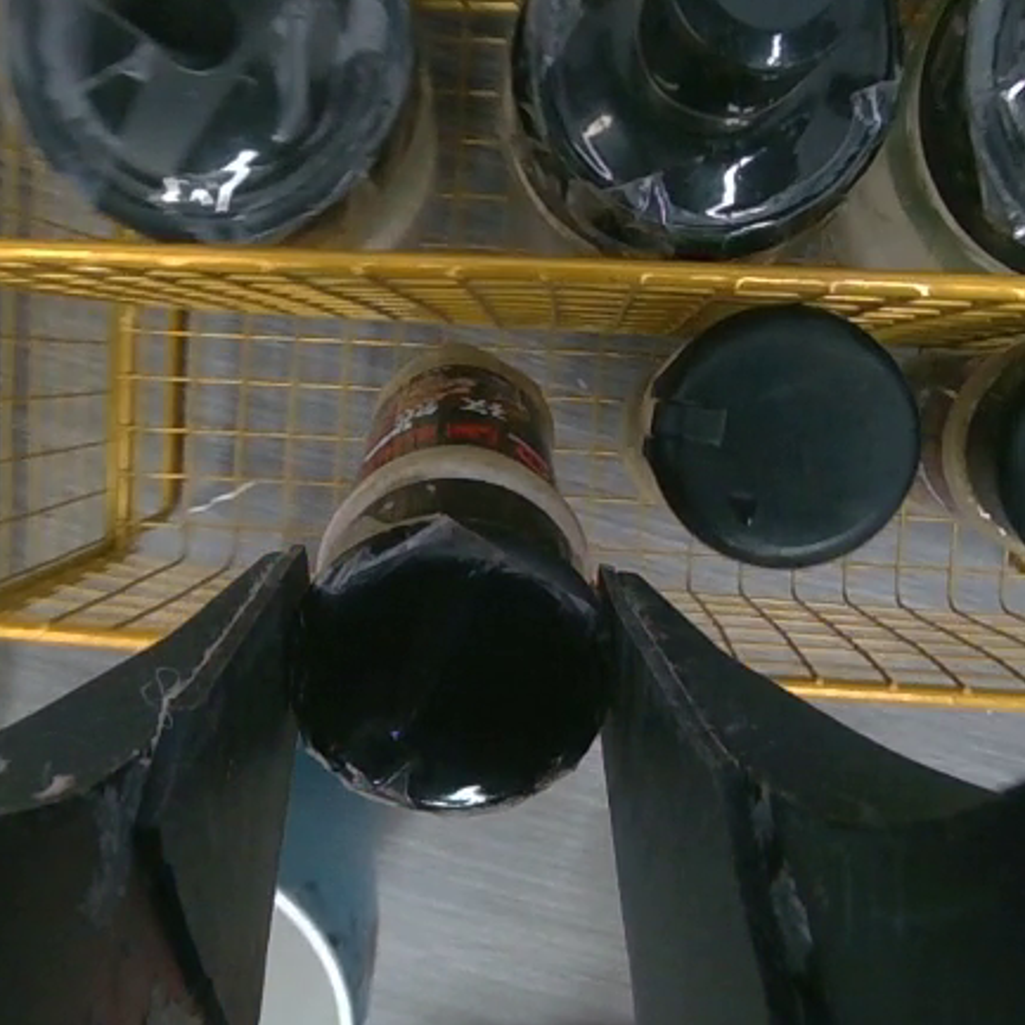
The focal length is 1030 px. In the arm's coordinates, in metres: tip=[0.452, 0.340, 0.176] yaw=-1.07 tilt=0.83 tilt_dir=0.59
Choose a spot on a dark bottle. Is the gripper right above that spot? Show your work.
Dark bottle: pixel (453, 716)
Where the gripper would land: (451, 585)
Offset right in the picture ~ 0.003 m
Offset up in the picture ~ -0.012 m
Picture right, in the arm's axes = (cos(yaw), sin(yaw)) = (cos(-1.07), sin(-1.07)) = (0.480, -0.877)
Picture up, in the arm's axes = (-sin(yaw), cos(yaw)) = (0.877, 0.480)
Move = offset right * picture right + offset up * picture up = 0.003 * (0.480, -0.877) + (-0.012) * (0.877, 0.480) = (-0.009, -0.008) m
Target = tip + move = (0.452, 0.340) + (-0.009, -0.008) = (0.443, 0.332) m
Distance to move = sqrt((-0.009)**2 + (-0.008)**2) = 0.012 m
Lined up (within 0.02 m)? 0.012 < 0.02, so yes
